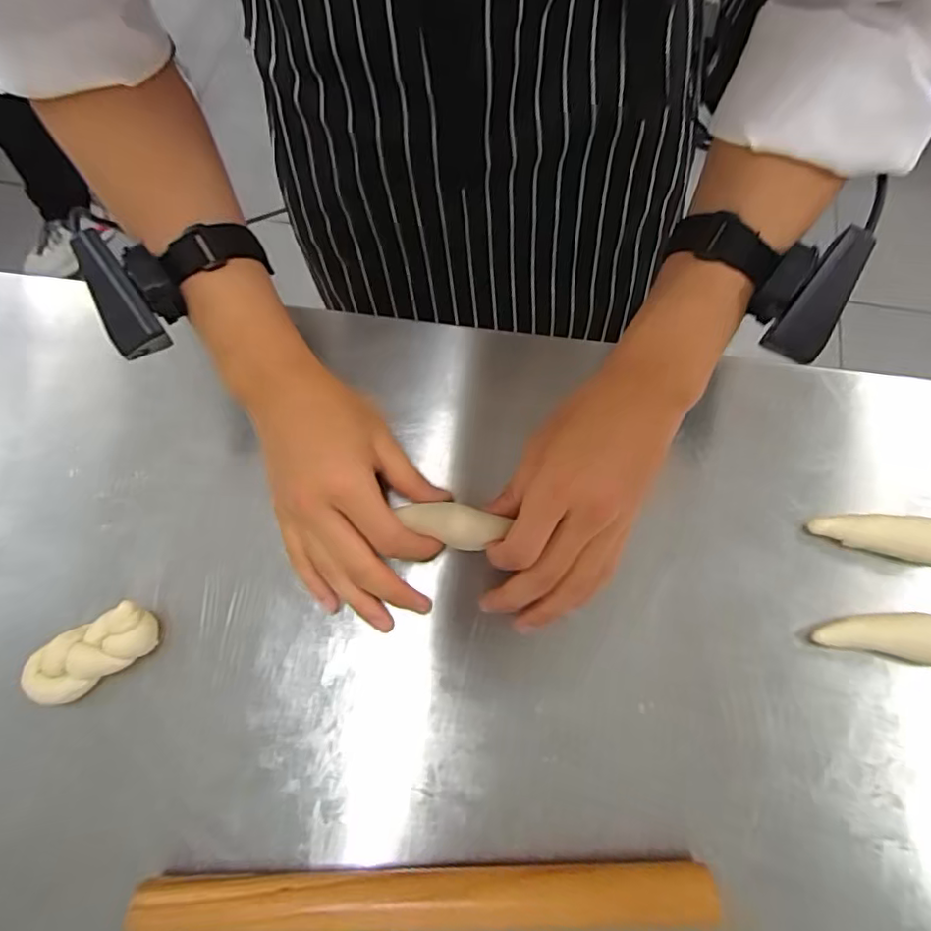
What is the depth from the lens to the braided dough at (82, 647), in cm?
34.8
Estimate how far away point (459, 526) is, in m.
0.346
